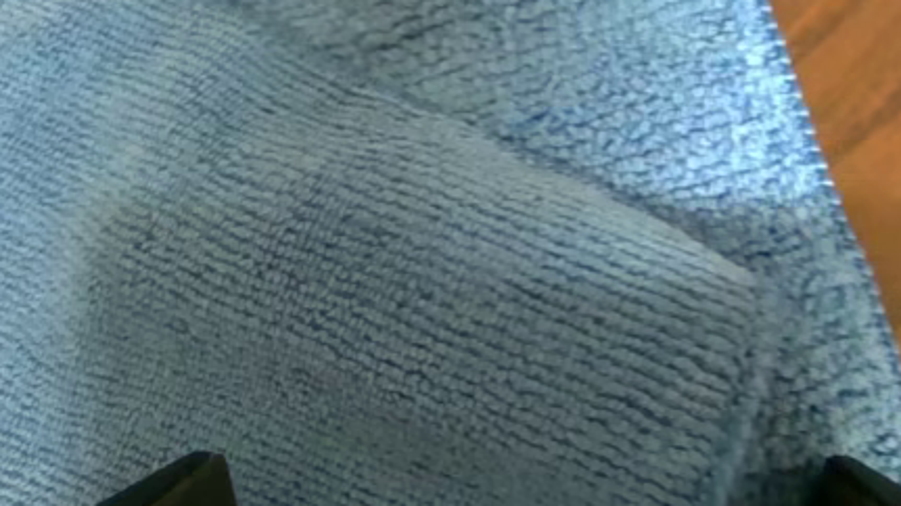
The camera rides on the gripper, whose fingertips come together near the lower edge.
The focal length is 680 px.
To be level with the cloth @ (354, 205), the gripper must still advance 3 cm.
To aim the arm at the cloth, jog it 2 cm left and 3 cm up.
